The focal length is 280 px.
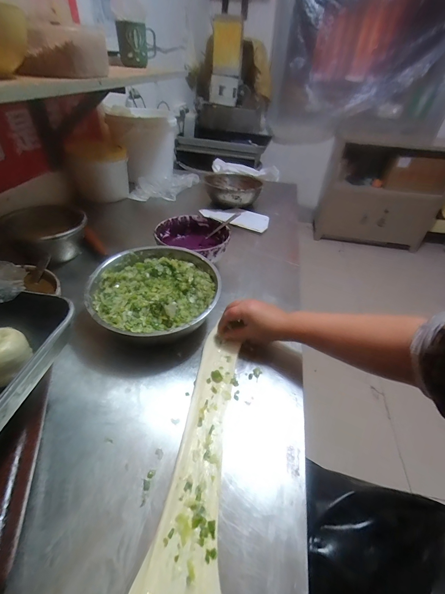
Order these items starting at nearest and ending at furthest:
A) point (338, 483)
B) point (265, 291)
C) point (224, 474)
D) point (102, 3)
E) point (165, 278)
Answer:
point (224, 474), point (338, 483), point (165, 278), point (265, 291), point (102, 3)

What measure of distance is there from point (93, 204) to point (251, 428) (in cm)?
91.5

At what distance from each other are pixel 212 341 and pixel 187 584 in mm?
312

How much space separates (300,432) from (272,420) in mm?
41

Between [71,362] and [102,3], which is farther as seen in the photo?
[102,3]

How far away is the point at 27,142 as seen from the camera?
797mm

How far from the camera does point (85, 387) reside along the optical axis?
1.406 feet

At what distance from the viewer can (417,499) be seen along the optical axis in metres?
0.384

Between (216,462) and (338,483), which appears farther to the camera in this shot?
(338,483)

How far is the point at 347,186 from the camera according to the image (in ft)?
7.794

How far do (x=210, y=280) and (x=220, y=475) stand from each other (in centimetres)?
32.3

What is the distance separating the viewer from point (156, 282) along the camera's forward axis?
56.4cm

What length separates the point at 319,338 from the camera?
437mm

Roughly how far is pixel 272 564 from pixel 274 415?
0.547 ft

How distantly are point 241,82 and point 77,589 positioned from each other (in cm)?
247.6

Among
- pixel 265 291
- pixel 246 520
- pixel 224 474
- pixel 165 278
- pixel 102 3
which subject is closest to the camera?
pixel 246 520

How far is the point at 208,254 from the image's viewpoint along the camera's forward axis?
0.618 metres

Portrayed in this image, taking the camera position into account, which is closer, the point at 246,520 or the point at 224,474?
the point at 246,520

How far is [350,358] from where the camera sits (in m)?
0.423

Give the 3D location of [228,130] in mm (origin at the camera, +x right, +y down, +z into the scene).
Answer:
(47, -1336, 2231)

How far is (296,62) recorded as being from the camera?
2.240 meters

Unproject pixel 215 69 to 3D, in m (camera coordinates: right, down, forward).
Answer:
(-0.044, -1.507, 1.848)

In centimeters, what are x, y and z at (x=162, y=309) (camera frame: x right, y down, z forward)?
(-11.1, 2.3, 50.9)
